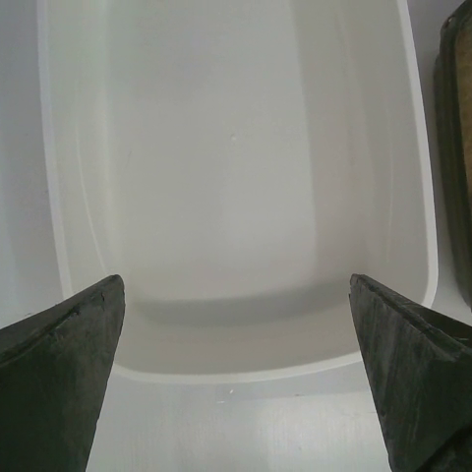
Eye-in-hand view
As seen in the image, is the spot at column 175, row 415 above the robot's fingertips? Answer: No
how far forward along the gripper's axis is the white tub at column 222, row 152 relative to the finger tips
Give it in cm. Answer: 26.1 centimeters
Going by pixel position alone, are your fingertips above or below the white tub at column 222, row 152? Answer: Below
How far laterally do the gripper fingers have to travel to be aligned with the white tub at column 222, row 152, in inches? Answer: Left 0.7 inches
